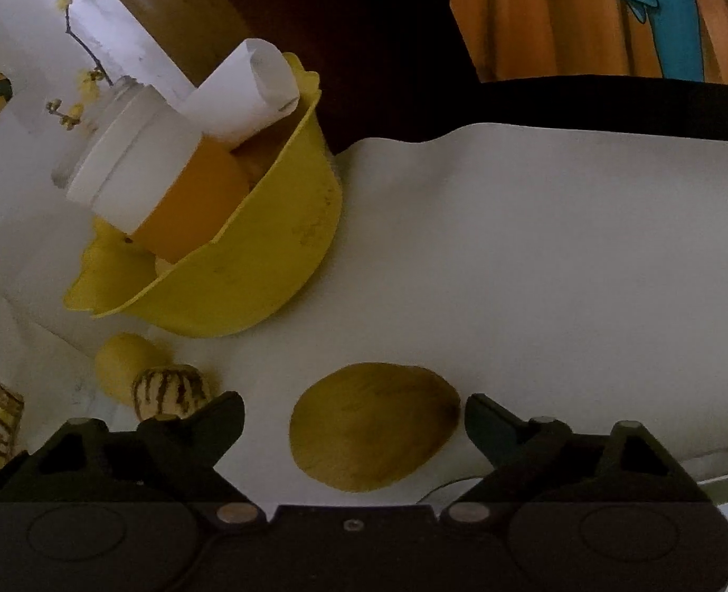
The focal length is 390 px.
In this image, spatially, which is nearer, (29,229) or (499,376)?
(499,376)

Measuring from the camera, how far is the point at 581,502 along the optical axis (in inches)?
2.11

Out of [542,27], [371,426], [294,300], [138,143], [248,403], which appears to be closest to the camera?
[371,426]

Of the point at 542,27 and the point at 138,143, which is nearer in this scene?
the point at 138,143

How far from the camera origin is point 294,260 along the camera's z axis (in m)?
0.220

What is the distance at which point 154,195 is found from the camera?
18.6cm

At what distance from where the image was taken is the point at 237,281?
0.646 ft

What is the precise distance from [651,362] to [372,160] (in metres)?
0.236

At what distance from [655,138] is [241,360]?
1.050 ft

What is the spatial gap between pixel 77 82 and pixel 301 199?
0.211m

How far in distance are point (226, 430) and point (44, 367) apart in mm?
234

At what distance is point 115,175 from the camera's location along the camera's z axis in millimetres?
171

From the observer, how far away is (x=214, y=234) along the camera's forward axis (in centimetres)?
21.3

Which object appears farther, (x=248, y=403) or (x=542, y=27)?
(x=542, y=27)

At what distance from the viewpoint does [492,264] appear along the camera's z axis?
0.204 meters

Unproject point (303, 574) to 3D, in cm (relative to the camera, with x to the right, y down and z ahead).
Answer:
(-0.8, 3.6, 4.2)

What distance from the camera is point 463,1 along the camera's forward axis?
346 mm

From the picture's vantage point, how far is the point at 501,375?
0.568ft

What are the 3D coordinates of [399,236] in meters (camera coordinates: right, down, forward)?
(0.022, -0.037, 0.243)

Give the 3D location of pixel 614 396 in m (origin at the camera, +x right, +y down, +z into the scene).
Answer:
(0.110, 0.043, 0.143)

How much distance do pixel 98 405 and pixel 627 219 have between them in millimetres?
404

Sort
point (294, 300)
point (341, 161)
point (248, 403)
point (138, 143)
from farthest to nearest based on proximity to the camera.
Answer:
1. point (341, 161)
2. point (294, 300)
3. point (248, 403)
4. point (138, 143)

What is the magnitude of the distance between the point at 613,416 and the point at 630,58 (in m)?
0.434
